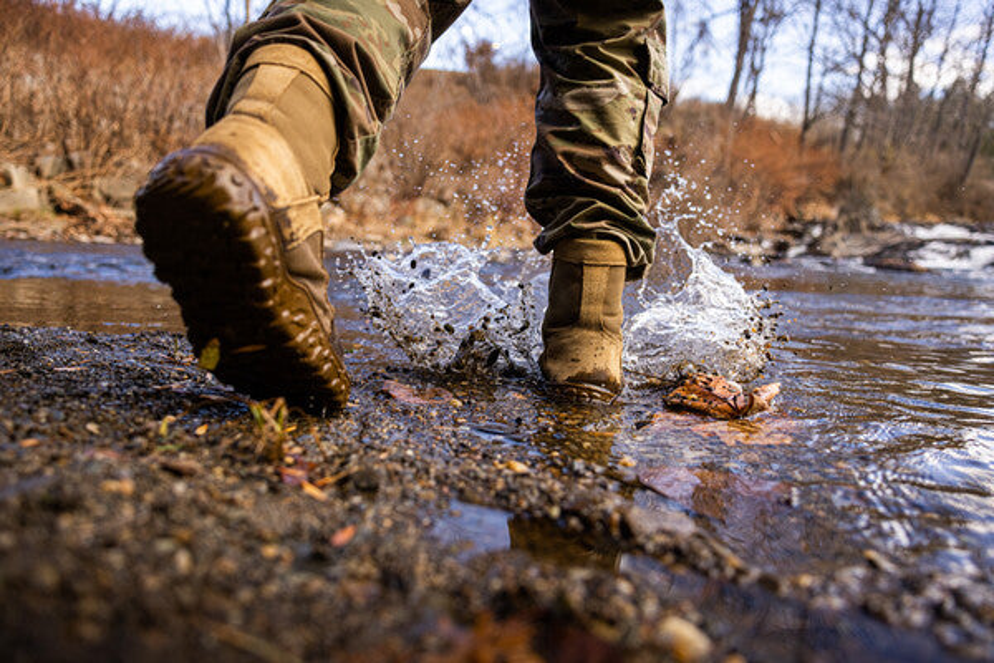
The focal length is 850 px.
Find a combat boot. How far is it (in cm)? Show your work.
Location: (255, 234)
Opposite edges: (252, 55), (259, 396)
Apparent size = sqrt((259 - 252)^2 + (396 - 55)^2) = 341 px
True size ≈ 25.0 cm
Distance from the camera = focal length * true size / apparent size = 850 * 25.0 / 341 = 62.3 cm
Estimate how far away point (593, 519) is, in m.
0.587
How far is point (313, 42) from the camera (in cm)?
71.5
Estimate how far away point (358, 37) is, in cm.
75.0
